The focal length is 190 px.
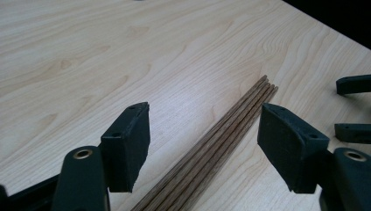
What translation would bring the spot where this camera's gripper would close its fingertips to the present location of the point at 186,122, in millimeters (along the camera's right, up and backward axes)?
(-8, -10, -90)

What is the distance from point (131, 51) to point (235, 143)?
0.572 feet

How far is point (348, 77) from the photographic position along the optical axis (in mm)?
249

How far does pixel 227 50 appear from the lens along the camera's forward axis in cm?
28.1

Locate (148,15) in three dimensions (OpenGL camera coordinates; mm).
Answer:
(-59, 143, -300)

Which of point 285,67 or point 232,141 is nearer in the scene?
point 232,141

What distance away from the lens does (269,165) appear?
190 mm

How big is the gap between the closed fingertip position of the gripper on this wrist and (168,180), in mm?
81

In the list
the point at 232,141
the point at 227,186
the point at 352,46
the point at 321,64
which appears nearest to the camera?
the point at 227,186

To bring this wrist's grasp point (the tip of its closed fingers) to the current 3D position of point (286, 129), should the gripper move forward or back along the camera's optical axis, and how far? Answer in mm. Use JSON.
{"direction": "back", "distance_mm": 36}

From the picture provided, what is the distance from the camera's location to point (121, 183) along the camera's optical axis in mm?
73

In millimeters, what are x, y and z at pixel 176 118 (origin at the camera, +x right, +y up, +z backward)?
(-10, -13, -205)

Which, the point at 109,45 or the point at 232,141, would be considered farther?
the point at 109,45

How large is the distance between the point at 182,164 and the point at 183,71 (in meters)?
0.120

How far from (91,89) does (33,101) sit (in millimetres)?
55

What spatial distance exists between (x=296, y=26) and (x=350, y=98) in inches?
6.45

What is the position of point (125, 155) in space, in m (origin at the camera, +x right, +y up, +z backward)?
(-0.022, -0.018, -0.071)

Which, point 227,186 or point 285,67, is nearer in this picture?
point 227,186

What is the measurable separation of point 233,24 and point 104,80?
9.00 inches

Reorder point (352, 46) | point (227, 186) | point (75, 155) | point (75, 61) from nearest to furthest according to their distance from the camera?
point (75, 155) → point (227, 186) → point (75, 61) → point (352, 46)

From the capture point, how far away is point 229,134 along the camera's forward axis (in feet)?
0.649

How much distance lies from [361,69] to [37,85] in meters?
0.457

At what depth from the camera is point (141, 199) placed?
0.155 metres

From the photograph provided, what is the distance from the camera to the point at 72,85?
0.685ft

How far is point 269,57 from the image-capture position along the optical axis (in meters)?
0.287

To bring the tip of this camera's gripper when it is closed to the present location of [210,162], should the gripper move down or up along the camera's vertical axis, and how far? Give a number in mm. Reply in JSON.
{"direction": "down", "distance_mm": 46}

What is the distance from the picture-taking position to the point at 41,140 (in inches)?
6.76
